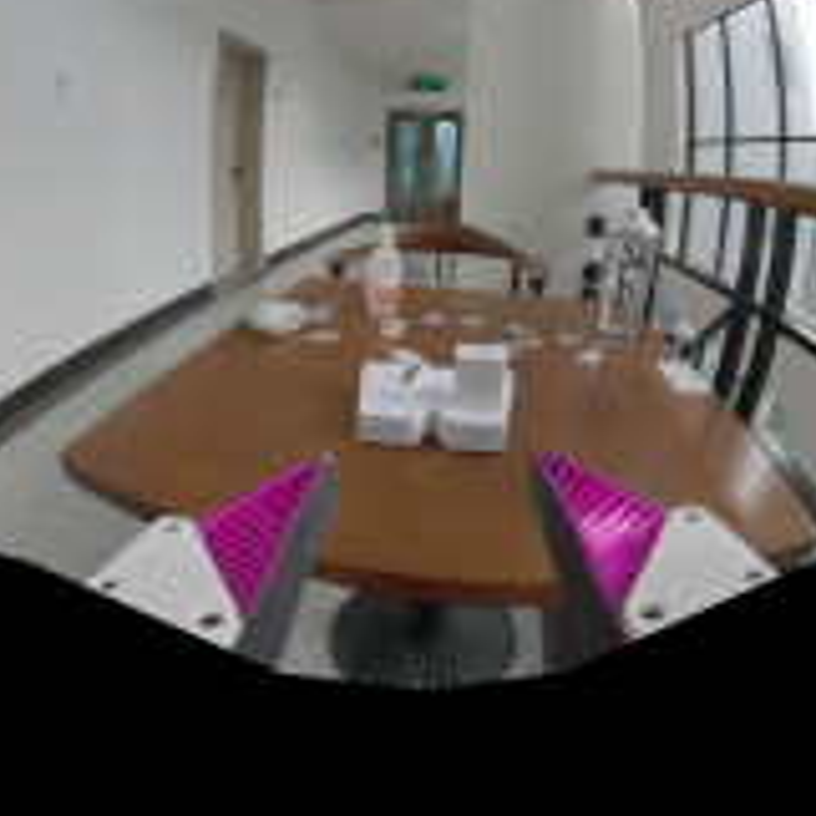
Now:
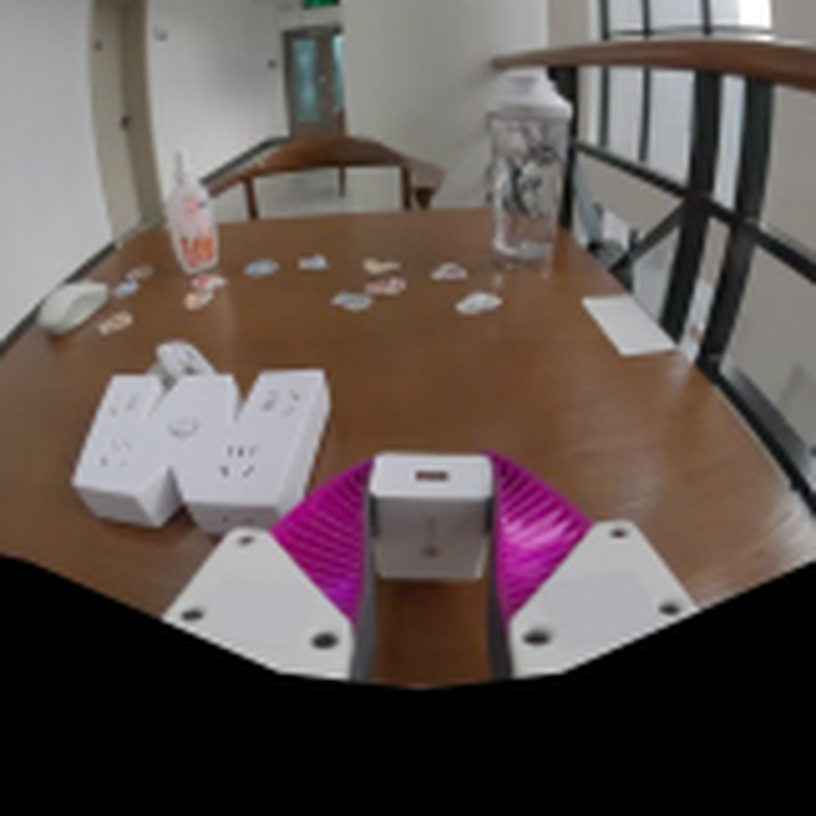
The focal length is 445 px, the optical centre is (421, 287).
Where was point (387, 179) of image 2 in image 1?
[498, 269]
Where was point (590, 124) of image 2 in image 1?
[672, 235]
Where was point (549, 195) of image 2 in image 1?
[639, 293]
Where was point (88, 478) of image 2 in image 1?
[372, 409]
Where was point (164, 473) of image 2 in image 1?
[428, 411]
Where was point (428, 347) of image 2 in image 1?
[562, 376]
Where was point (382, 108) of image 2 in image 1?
[497, 204]
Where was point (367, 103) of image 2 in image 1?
[481, 197]
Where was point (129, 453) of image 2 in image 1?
[400, 401]
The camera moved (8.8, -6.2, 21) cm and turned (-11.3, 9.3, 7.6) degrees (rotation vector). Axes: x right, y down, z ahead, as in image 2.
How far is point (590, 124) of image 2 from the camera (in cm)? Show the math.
In image 1: (672, 235)
Lens distortion: too large to triangulate
Estimated depth ≈ 567.8 cm
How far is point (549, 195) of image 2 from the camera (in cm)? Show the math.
In image 1: (639, 293)
Lens distortion: too large to triangulate
Estimated depth ≈ 44.1 cm
